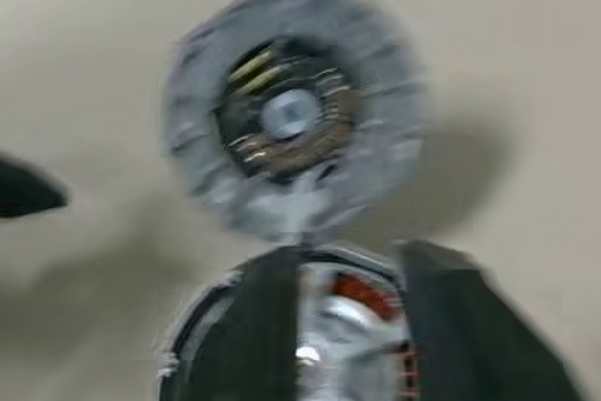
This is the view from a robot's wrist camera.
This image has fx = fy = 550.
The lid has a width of 8.9 centimeters.
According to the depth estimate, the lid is 19.3 centimeters from the camera.
